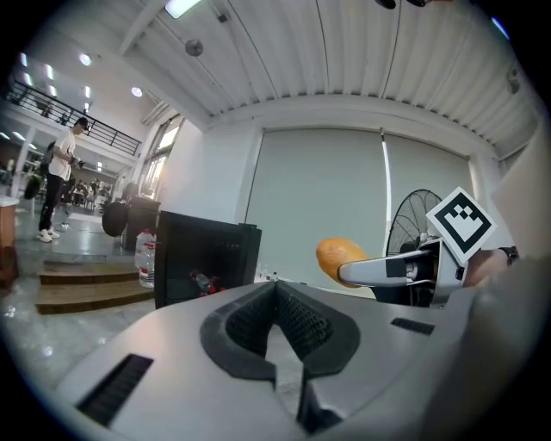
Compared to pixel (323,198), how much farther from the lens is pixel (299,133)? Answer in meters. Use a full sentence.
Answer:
The camera's distance to pixel (299,133) is greater than its distance to pixel (323,198) by 0.24 m.
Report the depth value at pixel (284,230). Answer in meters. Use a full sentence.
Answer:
The depth of pixel (284,230) is 1.70 m.
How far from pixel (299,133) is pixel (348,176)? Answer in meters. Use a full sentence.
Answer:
Measured in 3D, the distance from pixel (348,176) to pixel (299,133) is 1.02 m.
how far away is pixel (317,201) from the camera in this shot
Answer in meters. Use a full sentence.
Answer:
The depth of pixel (317,201) is 1.62 m.
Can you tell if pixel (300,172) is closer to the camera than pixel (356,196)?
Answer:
No
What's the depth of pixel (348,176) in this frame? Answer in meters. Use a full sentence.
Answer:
The z-distance from the camera to pixel (348,176) is 1.54 m.
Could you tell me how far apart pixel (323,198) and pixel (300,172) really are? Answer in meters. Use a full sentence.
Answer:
From pixel (323,198) to pixel (300,172) it is 0.49 m.
